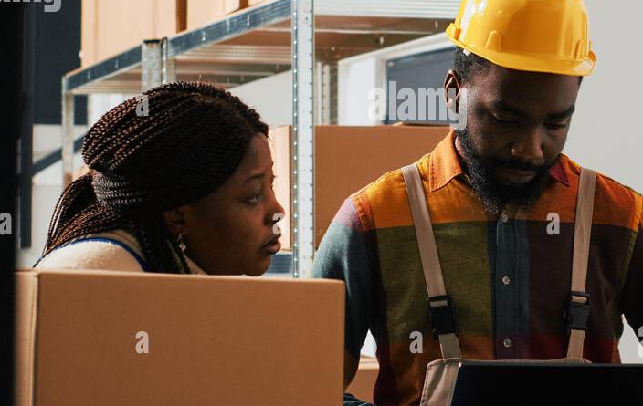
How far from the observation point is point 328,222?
3.43 metres

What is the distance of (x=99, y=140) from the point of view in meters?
1.69

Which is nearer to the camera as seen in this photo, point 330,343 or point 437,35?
point 330,343

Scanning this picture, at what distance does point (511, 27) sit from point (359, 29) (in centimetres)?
188

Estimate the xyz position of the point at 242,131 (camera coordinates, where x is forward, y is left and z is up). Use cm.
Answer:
(177, 11, 10)

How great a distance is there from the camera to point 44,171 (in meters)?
6.85

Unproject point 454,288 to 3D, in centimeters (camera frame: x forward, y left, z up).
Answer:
(196, -21, -14)

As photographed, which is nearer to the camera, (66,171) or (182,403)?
(182,403)

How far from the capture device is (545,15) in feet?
6.57

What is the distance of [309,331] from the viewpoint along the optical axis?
1.03 meters

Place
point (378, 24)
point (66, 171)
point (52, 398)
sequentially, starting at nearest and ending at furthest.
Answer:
point (52, 398) → point (378, 24) → point (66, 171)

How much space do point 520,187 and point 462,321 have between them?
24cm

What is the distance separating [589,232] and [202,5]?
2379mm

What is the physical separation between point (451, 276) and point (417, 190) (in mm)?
156

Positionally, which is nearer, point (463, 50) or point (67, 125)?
point (463, 50)

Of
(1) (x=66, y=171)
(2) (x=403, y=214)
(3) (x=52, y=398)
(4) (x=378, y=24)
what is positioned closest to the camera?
(3) (x=52, y=398)

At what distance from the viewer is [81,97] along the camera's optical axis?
22.9 ft

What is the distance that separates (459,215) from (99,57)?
11.0 ft

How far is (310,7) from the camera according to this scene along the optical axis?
3399 mm

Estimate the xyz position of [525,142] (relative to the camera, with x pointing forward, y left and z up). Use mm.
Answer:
(1962, -329, 97)

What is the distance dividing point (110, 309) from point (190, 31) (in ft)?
10.5

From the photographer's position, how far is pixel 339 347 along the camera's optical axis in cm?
104

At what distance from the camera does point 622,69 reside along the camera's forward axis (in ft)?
11.8
